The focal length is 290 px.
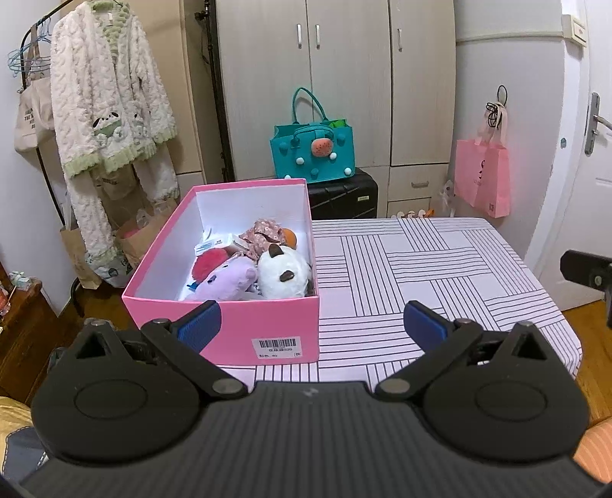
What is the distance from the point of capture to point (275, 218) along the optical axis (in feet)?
1.642

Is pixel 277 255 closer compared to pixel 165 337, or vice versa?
pixel 165 337

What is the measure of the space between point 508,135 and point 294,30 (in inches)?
34.91

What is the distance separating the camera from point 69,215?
0.985 metres

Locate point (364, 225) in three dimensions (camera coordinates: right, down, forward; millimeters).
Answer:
(108, -22, 543)

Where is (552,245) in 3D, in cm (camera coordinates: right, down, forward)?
(89.8, 3.3, 76.6)

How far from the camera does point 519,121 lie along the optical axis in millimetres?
735

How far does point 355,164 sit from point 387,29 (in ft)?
2.043

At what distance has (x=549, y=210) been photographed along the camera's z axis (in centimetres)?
69.5

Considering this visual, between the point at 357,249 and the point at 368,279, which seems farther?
the point at 357,249

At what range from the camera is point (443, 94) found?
42.54 inches

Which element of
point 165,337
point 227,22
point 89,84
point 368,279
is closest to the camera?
point 165,337

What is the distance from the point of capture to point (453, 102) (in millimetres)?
1106

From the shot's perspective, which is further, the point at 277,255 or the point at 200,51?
the point at 200,51

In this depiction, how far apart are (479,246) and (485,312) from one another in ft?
0.576

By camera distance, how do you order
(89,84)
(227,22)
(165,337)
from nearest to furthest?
(165,337), (89,84), (227,22)

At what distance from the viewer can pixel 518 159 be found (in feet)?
2.544

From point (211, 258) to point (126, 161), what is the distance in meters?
0.680

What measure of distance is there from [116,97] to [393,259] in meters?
0.943

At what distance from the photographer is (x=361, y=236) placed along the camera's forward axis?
50.9cm

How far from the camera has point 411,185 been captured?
4.296 feet

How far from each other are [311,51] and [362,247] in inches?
33.77

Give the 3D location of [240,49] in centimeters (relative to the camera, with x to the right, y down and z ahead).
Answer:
(-25.7, -70.4, 88.6)
